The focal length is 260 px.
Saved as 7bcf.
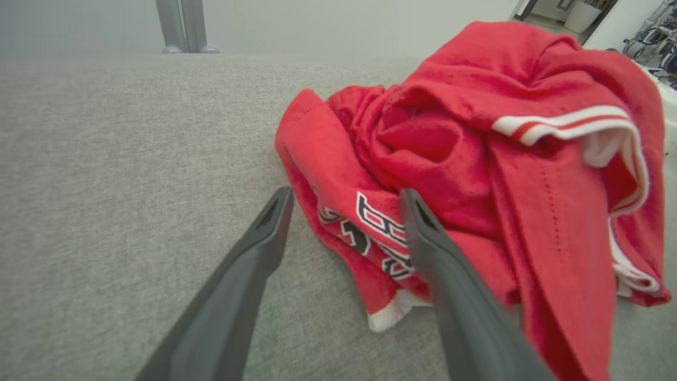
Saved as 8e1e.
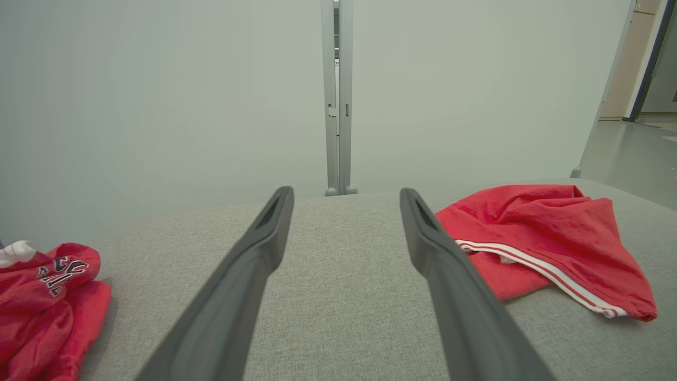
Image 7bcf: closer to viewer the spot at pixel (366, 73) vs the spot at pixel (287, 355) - the spot at pixel (287, 355)
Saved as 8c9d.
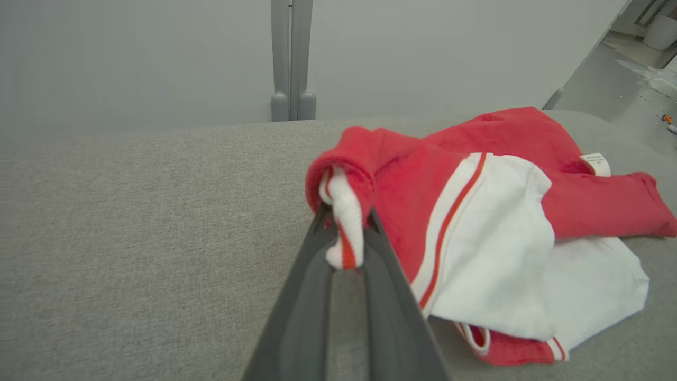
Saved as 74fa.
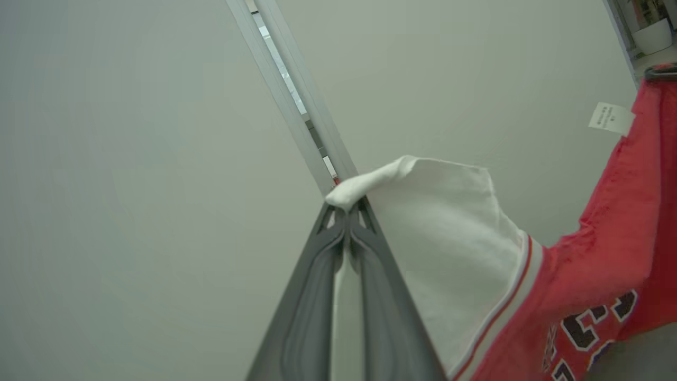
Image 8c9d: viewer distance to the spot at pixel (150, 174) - 21.8cm
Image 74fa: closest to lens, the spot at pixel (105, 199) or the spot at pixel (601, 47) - the spot at pixel (105, 199)
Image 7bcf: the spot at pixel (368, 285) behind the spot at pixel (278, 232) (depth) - 2.1cm
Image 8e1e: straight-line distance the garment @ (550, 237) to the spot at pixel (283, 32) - 68.2cm
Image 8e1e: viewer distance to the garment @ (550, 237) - 29.7cm
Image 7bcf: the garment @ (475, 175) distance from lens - 9.5cm
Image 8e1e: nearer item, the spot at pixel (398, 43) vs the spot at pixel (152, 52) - the spot at pixel (152, 52)
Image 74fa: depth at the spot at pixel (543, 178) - 59.5cm
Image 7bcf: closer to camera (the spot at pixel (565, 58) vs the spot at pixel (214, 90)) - the spot at pixel (565, 58)
